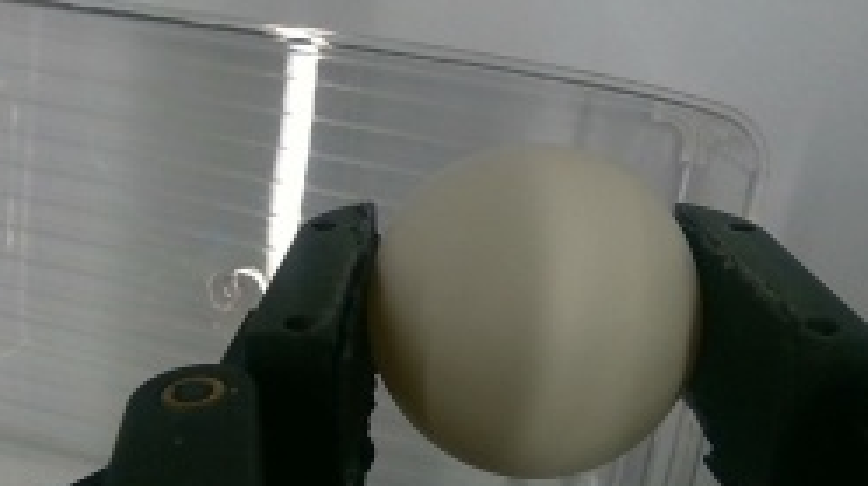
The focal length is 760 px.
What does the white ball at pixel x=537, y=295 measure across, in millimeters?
38 mm
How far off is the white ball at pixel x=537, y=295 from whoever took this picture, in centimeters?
8.2 cm
